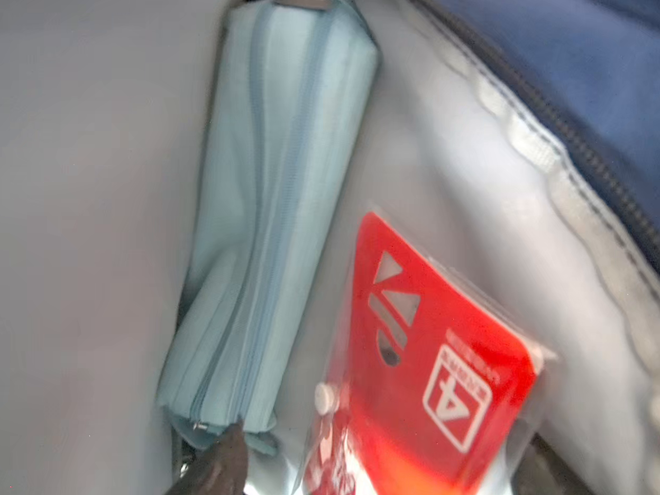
Question: Give me the range from the camera to the point at column 320, row 241. (Unit: inches) Roughly is fine.
Answer: The estimated depth of the point at column 320, row 241 from the camera is 6 inches.

Question: Which of the two, the point at column 256, row 471 or the point at column 315, row 139, is further from the camera?
Answer: Between the point at column 315, row 139 and the point at column 256, row 471, the one that lies farther from the camera is the point at column 256, row 471.

Question: What's nearer the camera in this picture, the point at column 205, row 471 or the point at column 291, row 7?
Answer: Of the point at column 205, row 471 and the point at column 291, row 7, the shallower in depth is the point at column 205, row 471.

Question: The point at column 525, row 458 — depth, in inches? Roughly is fine.
Answer: Looking through the camera, the point at column 525, row 458 is about 3 inches away.

Question: What's the distance from my viewpoint to the point at column 226, row 431, in inches? Roughly is fine.
Answer: The point at column 226, row 431 sits 4 inches from the camera.

Question: Let me check the distance from the point at column 256, row 471 to the point at column 315, row 139. (Unit: inches) Roughly is fine.
Answer: A straight line from the point at column 256, row 471 to the point at column 315, row 139 would be 7 inches long.

Question: How far would I have to move to get from the point at column 525, row 458 to the point at column 320, row 241 in a straight line, in inches? Roughly is fine.
Answer: The segment joining the point at column 525, row 458 and the point at column 320, row 241 has a length of 4 inches.

